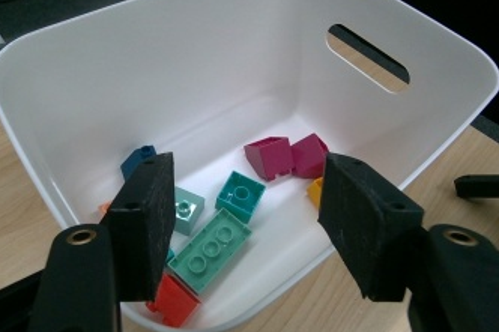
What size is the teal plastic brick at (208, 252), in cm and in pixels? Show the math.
Actual size ≈ 6.2 cm
Opposite edges: (183, 279), (238, 221)
Size in pixels = √((238 - 183)² + (279 - 221)²) = 80 px
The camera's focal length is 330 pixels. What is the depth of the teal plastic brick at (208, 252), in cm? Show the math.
Depth = focal length · actual size / size in pixels = 330 · 6.2 / 80 = 25.6 cm
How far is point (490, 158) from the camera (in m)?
0.35
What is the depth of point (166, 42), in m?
0.24
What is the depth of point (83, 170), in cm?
26.5
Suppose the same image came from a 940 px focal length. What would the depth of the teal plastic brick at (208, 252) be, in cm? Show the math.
Depth = focal length · actual size / size in pixels = 940 · 6.2 / 80 = 72.8 cm
